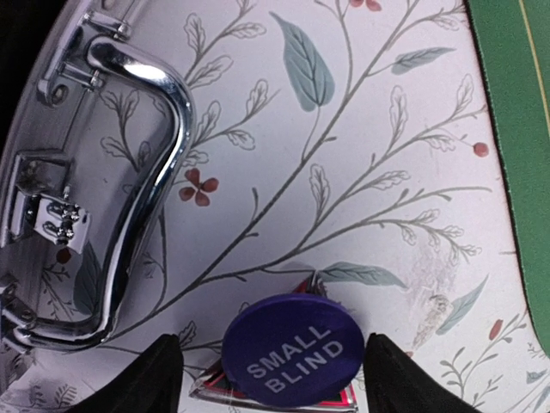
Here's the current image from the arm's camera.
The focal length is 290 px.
How far does the black-red triangular token at (x=211, y=387) lie from the point of view of this shot? -> 9.5 centimeters.
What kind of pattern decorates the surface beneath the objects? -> The surface is pale and decorated with a botanical pattern of branches, leaves and small red flowers.
how far away is the black-red triangular token at (x=211, y=387) from the purple disc at (x=293, y=349) -> 4.1 centimeters.
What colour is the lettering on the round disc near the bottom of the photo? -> Pale grey or white
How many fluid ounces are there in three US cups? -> 24 US fluid ounces
What's the spatial distance between point (x=306, y=140) and point (x=284, y=16)? -> 4.2 centimeters.
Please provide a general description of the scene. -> A round disc printed with the words "SMALL BLIND" lies over a reddish, angular object on a pale surface with a botanical print. To the left is a clear case-like object with a shiny metal handle and a metal latch. A green strip runs along the right edge, and dark gripper fingertips are visible at the bottom.
Are the camera and point (x=284, y=16) more than 3 centimeters apart? Answer yes or no. -> Yes.
